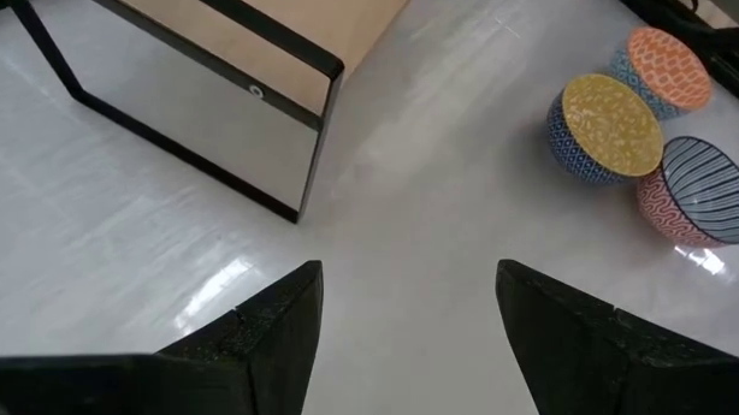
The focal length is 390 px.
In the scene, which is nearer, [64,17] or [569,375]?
[569,375]

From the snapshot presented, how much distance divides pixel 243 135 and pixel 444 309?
0.735ft

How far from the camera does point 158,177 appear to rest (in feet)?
0.997

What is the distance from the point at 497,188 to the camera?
0.387 meters

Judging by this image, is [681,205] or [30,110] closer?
[30,110]

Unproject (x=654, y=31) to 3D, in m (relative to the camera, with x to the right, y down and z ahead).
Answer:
(0.362, -0.224, 0.488)

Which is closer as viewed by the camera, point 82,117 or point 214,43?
point 214,43

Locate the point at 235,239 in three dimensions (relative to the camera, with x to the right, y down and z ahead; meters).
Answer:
(-0.103, 0.025, 0.301)

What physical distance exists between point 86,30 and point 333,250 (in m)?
0.282

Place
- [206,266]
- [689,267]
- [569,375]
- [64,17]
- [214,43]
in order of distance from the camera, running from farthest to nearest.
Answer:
[689,267]
[64,17]
[206,266]
[214,43]
[569,375]

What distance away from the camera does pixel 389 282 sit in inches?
12.61

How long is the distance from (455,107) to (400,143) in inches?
3.34

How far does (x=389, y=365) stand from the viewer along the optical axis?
295 millimetres

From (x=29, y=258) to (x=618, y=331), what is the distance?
1.096 ft

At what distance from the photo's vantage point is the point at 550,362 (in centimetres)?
7.9

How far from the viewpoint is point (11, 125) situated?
0.290 meters

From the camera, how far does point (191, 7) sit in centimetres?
18.5

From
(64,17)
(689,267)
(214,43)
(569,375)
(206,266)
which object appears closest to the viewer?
(569,375)

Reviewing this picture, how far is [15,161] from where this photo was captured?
0.282 meters

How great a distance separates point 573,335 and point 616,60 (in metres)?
0.509

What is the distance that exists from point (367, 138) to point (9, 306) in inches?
11.29

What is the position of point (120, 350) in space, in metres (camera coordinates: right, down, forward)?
(-0.163, 0.094, 0.254)

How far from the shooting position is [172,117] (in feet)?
1.058
